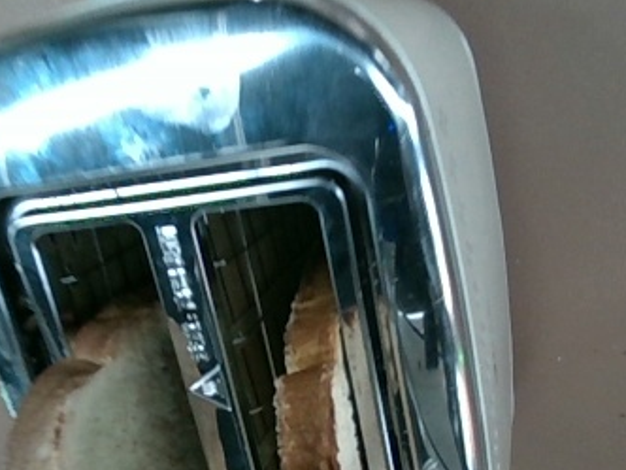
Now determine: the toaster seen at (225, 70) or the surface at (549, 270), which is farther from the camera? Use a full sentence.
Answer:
When the toaster seen at (225, 70) and the surface at (549, 270) are compared by camera distance, the farther is the surface at (549, 270).
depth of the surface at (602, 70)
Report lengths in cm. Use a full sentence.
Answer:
From where the picture was taken, the surface at (602, 70) is about 33.1 cm away.
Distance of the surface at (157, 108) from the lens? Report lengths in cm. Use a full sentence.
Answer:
The estimated depth of the surface at (157, 108) from the camera is 18.9 cm.
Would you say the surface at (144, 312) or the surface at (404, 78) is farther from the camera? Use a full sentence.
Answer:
Comparing how far the surface at (144, 312) and the surface at (404, 78) are from the camera, the farther is the surface at (144, 312).
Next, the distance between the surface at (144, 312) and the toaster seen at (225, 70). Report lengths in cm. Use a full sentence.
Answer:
Taking depth into account, the surface at (144, 312) and the toaster seen at (225, 70) are 8.4 cm apart.
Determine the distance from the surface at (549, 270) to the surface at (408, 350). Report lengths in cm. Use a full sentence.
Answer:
Taking depth into account, the surface at (549, 270) and the surface at (408, 350) are 19.1 cm apart.
